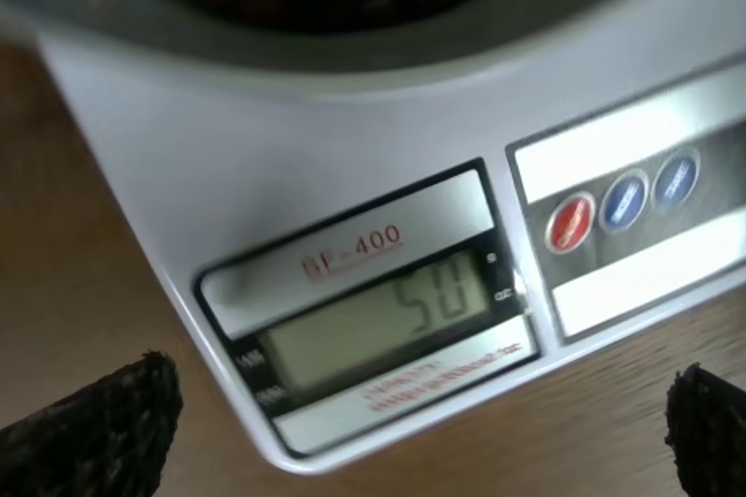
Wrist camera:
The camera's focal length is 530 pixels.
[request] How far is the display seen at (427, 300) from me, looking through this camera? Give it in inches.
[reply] 4.9 inches
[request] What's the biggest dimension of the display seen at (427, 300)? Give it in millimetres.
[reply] 50 millimetres
